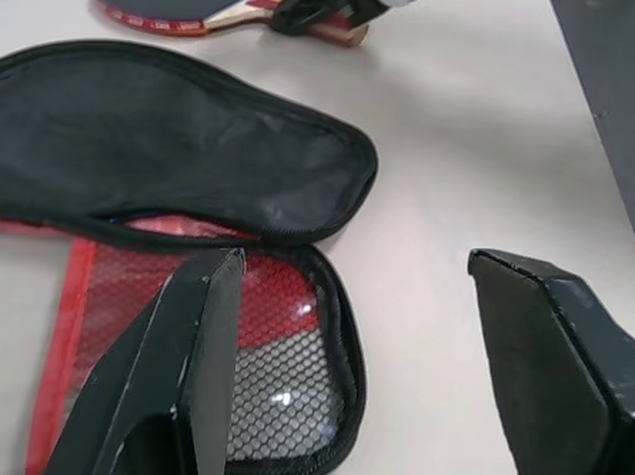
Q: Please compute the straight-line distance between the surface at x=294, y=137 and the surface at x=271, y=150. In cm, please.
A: 1.9 centimetres.
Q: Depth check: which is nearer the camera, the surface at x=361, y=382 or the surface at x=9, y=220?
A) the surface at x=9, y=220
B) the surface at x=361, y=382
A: B
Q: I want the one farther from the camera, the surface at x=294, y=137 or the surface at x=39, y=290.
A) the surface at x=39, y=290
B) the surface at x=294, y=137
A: B
